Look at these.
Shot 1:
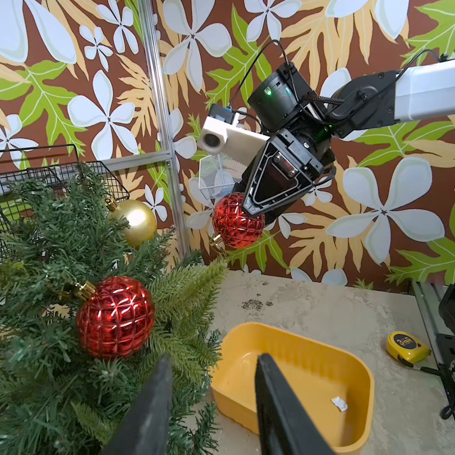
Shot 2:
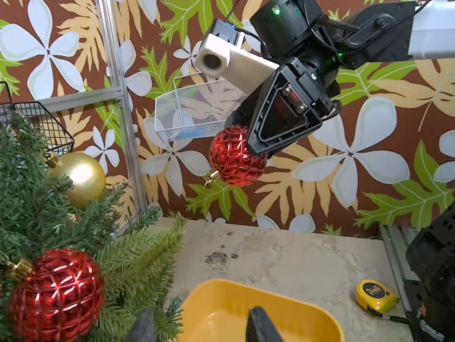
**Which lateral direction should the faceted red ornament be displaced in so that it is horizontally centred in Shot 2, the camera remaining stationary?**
Right

